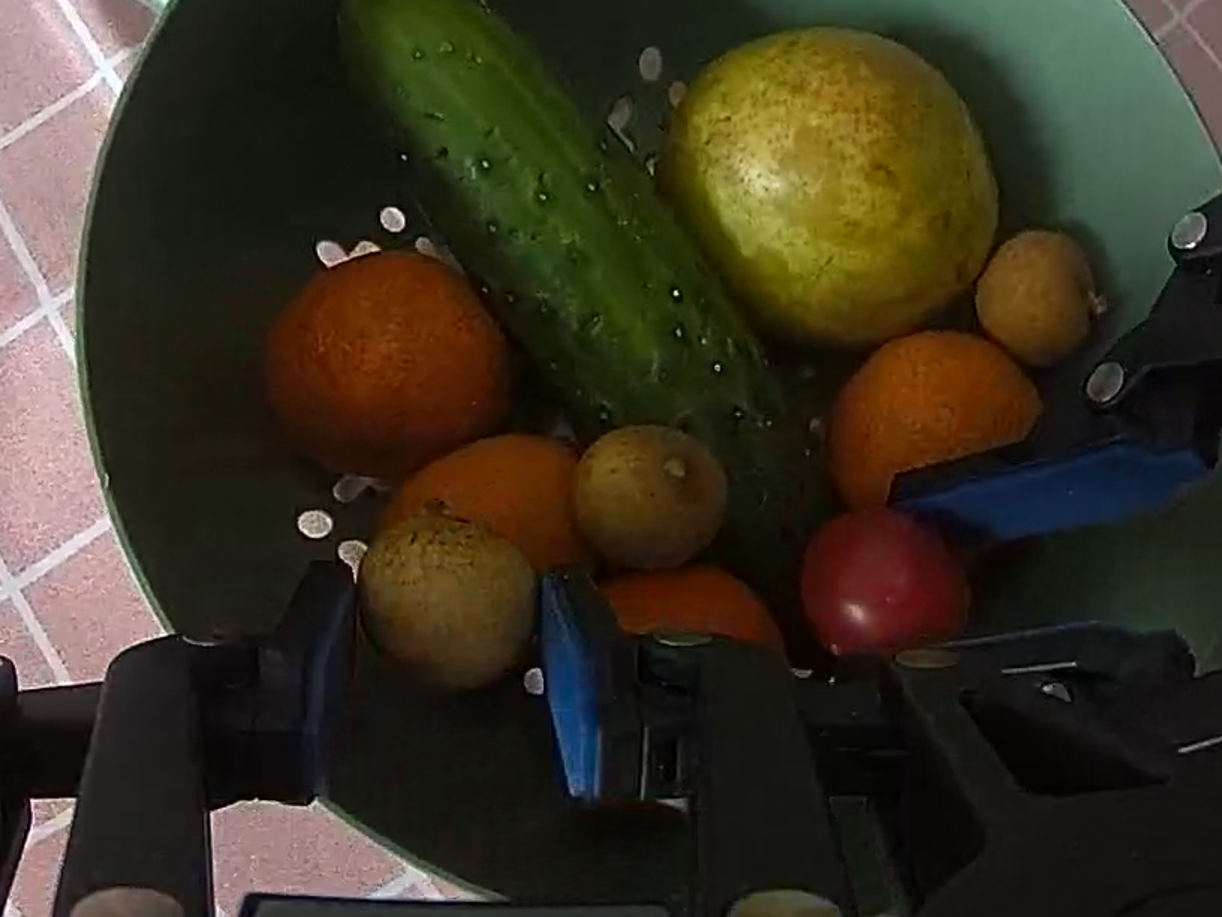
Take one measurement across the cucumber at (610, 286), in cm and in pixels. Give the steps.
True span ≈ 3.5 cm
Edge pixels: (524, 348), (684, 234)
Apparent span = √((684 − 524)² + (348 − 234)²) = 196 px
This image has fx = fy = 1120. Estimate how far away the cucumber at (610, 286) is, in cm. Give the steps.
Distance = focal length × true span / apparent span = 1120 × 3.5 / 196 = 20.0 cm
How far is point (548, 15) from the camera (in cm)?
22.7
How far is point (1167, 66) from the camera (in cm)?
17.5
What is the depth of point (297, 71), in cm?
19.7
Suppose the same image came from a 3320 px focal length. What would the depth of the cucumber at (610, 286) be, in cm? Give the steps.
Distance = focal length × true span / apparent span = 3320 × 3.5 / 196 = 59.3 cm
